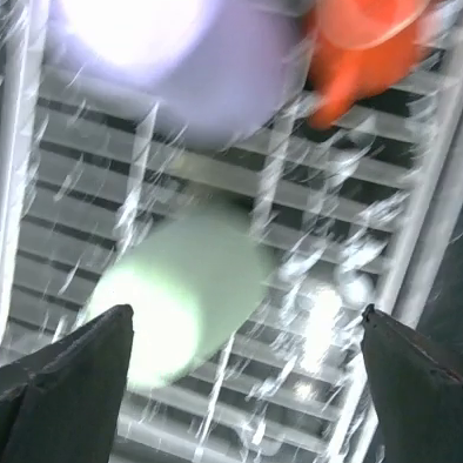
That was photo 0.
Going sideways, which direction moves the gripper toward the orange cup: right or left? right
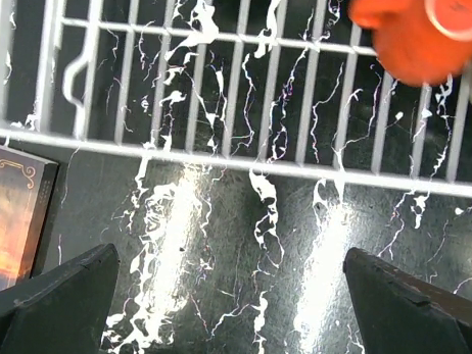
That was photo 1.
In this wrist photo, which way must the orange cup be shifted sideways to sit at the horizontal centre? left
